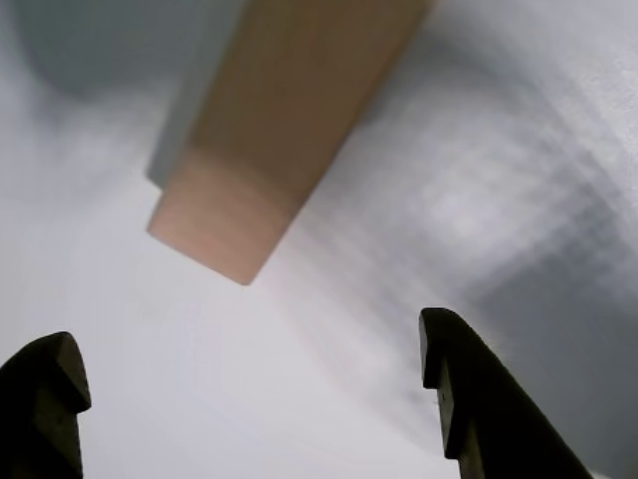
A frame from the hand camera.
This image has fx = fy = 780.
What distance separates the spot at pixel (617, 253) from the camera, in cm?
16.2 centimeters

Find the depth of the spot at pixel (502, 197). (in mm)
163 millimeters

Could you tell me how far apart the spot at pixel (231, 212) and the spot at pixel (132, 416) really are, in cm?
7.5 centimeters

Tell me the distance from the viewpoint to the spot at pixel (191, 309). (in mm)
190 millimeters

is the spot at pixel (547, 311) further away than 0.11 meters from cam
yes

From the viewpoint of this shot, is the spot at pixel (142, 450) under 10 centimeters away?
no

